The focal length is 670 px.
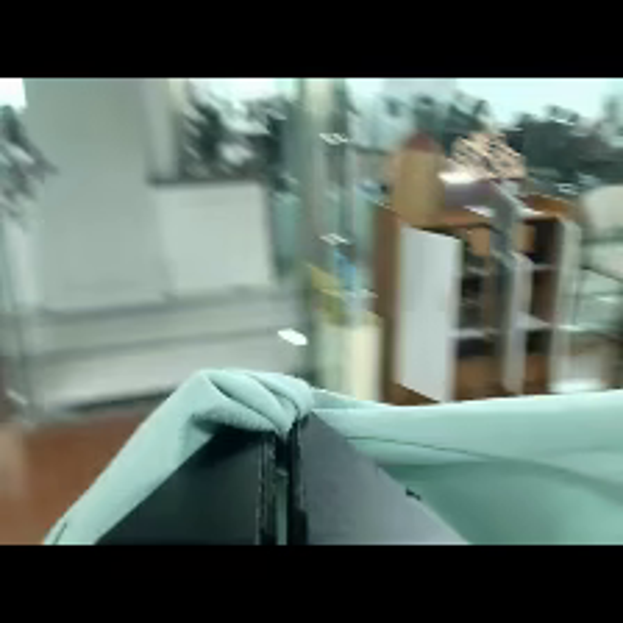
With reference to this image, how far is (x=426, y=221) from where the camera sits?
2235mm

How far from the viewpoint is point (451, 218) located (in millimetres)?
2299
